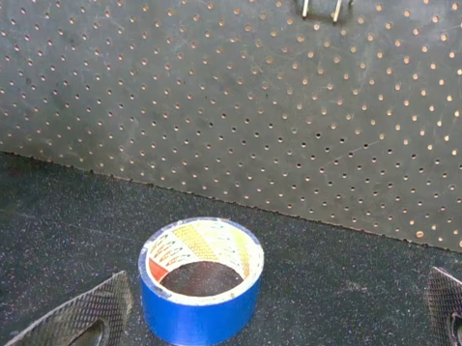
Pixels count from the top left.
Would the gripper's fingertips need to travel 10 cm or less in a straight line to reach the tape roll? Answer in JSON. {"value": false}
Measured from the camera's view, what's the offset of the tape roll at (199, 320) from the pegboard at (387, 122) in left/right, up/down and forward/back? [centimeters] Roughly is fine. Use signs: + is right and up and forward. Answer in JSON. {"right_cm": -16, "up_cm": -15, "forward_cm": -11}
